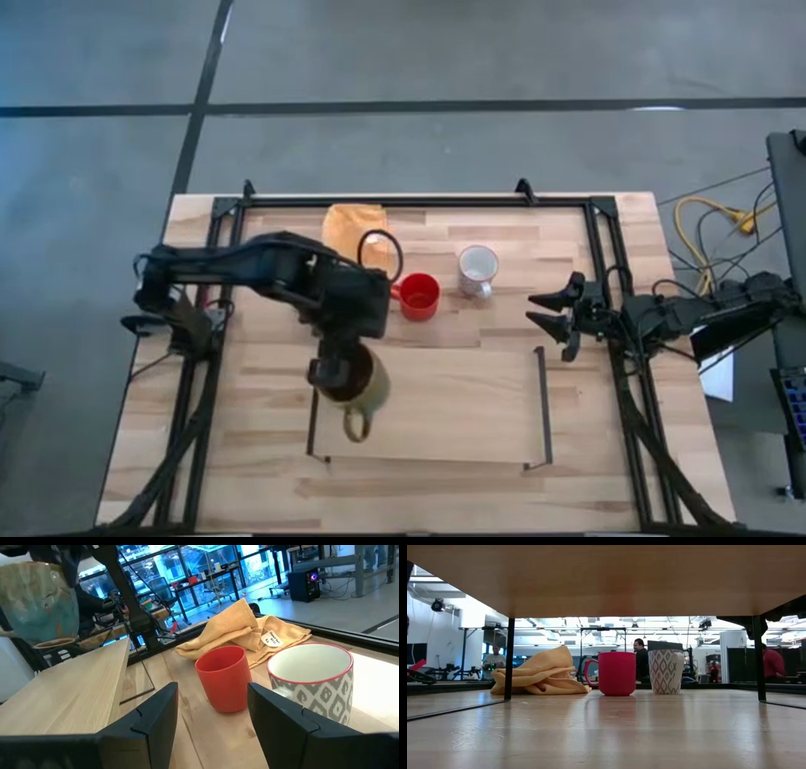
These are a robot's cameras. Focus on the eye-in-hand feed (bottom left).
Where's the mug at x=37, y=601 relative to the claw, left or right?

Left

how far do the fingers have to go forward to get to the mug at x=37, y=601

209 millimeters

